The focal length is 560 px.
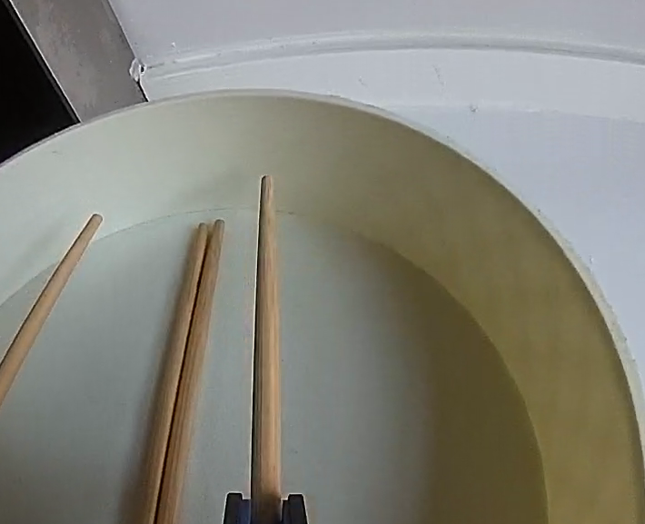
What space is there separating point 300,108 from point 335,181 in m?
0.031

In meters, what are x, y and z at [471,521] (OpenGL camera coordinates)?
(0.046, -0.074, -0.147)

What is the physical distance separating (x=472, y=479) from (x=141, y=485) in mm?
107

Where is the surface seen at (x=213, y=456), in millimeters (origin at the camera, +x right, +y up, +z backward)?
(-35, -62, -170)

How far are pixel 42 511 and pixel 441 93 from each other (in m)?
0.283

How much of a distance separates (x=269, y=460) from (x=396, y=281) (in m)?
0.095

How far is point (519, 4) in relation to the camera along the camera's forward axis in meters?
0.265

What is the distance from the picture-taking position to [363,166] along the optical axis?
0.196 meters

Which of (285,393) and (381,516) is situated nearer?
(381,516)

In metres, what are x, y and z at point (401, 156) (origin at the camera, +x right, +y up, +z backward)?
(0.026, 0.035, -0.181)

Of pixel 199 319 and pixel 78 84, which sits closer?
pixel 199 319

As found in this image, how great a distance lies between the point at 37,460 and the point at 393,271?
150 mm

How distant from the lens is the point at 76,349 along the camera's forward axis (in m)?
0.205

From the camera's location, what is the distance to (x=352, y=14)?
285 mm

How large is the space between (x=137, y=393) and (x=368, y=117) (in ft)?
0.410

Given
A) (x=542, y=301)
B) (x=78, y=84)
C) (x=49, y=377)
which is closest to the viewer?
(x=542, y=301)

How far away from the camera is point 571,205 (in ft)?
0.831

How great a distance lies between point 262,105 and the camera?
199 millimetres

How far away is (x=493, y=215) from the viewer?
159mm

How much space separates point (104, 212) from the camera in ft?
0.768

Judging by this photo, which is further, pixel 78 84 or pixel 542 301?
pixel 78 84

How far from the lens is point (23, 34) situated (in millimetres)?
209

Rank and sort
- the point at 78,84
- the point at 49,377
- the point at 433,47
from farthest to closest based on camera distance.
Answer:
1. the point at 433,47
2. the point at 78,84
3. the point at 49,377
